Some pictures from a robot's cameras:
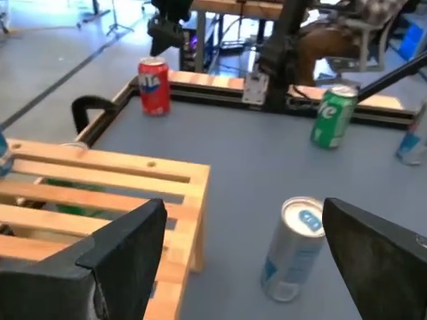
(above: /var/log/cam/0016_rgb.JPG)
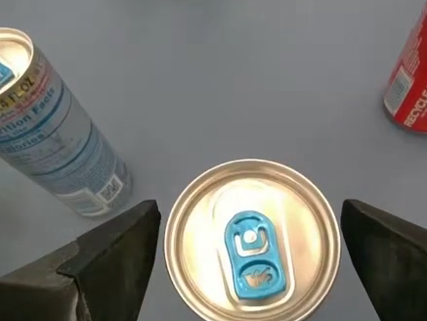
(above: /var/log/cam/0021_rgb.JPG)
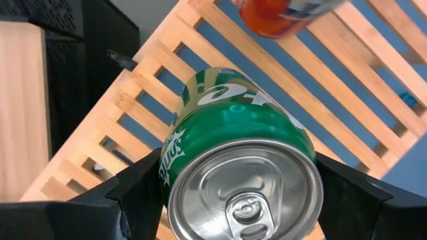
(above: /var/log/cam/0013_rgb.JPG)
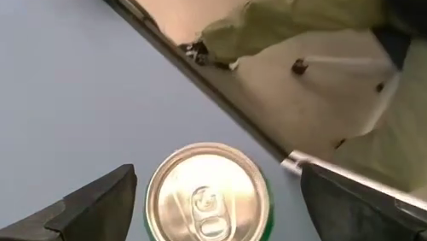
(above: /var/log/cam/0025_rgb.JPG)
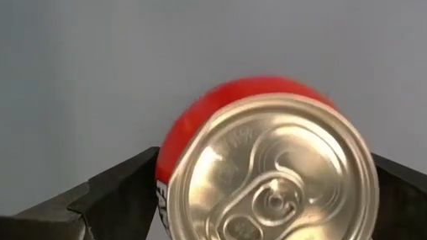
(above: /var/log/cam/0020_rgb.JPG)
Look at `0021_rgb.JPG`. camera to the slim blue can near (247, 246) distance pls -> Roughly 0.3 feet.
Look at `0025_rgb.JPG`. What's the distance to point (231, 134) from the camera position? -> Estimated at 0.8 feet.
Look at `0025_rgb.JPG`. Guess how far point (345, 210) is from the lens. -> Point (345, 210) sits about 0.3 feet away.
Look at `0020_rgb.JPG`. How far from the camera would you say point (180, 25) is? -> The camera is 0.6 feet from point (180, 25).
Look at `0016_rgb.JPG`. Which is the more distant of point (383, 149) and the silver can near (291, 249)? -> My answer is point (383, 149).
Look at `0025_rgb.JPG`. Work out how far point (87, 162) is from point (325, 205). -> About 0.7 feet apart.
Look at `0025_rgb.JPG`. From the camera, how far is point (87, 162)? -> The camera is 0.8 feet from point (87, 162).
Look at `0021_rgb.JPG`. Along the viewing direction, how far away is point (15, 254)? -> 0.8 feet from the camera.
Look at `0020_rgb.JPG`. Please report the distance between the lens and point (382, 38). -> Roughly 0.6 feet.
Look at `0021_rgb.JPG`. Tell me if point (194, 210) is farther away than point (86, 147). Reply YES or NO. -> NO.
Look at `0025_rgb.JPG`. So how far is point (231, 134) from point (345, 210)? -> Somewhere around 0.6 feet.
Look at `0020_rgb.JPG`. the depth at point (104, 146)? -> 0.6 feet.
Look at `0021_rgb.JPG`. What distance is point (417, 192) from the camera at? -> It's 0.8 feet away.
